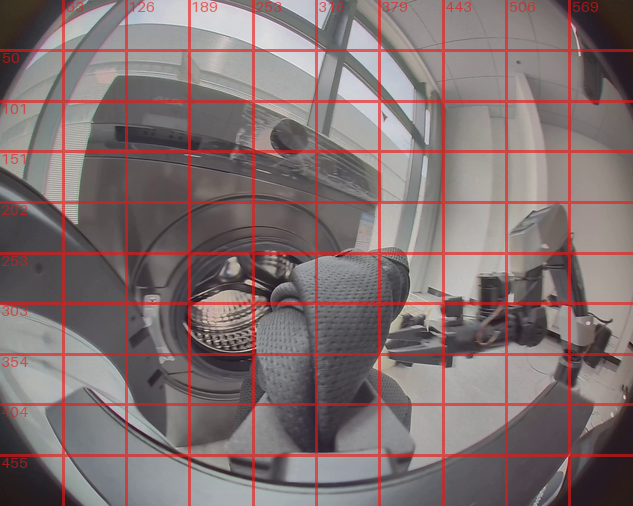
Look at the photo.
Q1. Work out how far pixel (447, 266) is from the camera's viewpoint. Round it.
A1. 6ft

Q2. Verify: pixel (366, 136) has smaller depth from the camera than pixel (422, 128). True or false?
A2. true

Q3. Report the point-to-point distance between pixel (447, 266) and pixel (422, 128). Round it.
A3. 6ft

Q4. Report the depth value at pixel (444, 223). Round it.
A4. 6ft

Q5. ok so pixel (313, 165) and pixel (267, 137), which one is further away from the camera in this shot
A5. pixel (313, 165)

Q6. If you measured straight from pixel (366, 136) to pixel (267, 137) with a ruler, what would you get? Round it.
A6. 5ft

